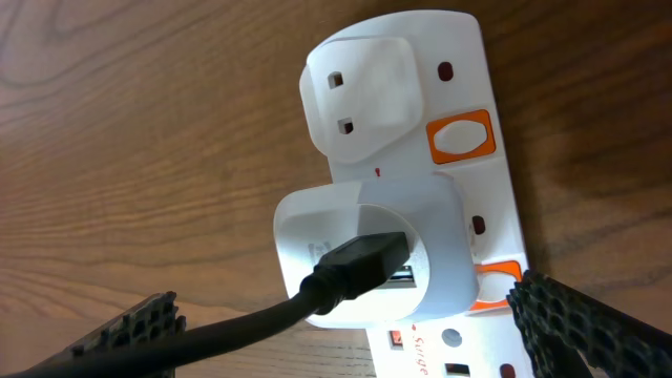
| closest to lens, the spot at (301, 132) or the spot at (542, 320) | spot at (542, 320) |
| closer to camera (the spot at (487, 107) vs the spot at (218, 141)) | spot at (487, 107) |
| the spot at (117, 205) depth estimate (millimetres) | 262 |
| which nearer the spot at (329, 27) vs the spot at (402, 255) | spot at (402, 255) |
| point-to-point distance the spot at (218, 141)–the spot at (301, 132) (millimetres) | 59 |
